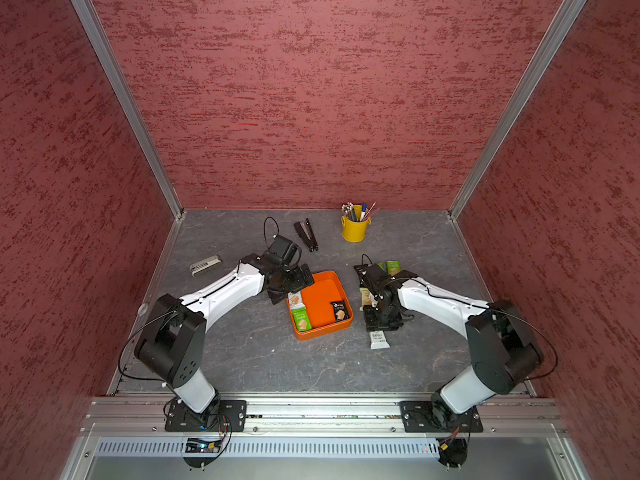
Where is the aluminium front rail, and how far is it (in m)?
(267, 416), 0.767 m
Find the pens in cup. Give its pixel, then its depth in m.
(361, 212), 1.097 m
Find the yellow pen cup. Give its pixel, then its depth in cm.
(354, 231), 111.3 cm
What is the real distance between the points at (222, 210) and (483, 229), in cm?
103.7
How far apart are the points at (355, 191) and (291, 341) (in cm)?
64.6
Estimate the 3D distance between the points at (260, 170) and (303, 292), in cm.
49.1
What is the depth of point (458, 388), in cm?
59.8
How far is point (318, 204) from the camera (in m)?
1.252
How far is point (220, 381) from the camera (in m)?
0.813
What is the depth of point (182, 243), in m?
1.127
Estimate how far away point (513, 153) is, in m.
0.933
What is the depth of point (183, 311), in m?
0.485
